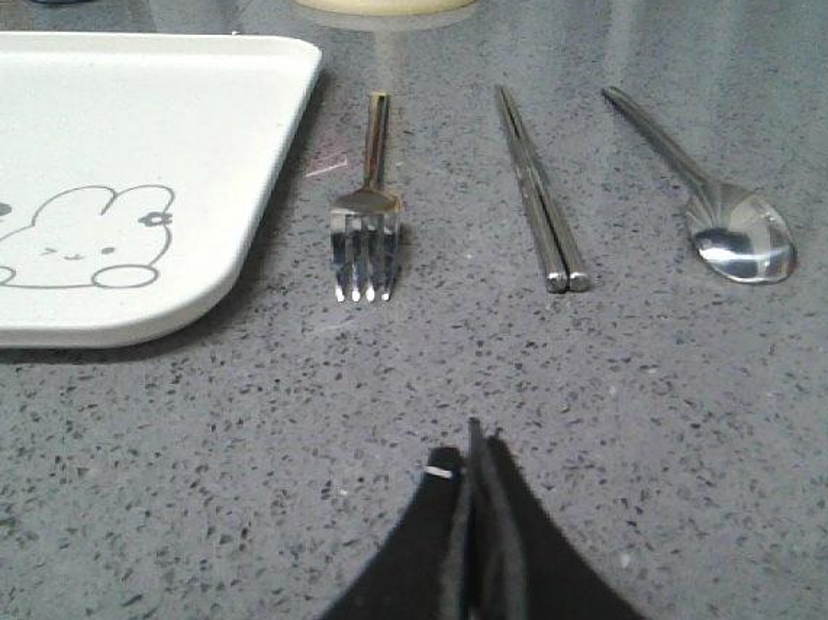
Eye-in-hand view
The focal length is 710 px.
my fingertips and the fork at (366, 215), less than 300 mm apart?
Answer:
Yep
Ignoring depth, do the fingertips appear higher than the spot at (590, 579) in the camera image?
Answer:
Yep
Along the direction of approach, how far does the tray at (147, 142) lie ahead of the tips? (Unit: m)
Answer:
Approx. 0.224 m
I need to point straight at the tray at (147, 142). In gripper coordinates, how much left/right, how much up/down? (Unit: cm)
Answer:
Left 14.3 cm / up 2.6 cm
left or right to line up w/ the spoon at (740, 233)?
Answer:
Right
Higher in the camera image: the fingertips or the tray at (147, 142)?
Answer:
The tray at (147, 142)
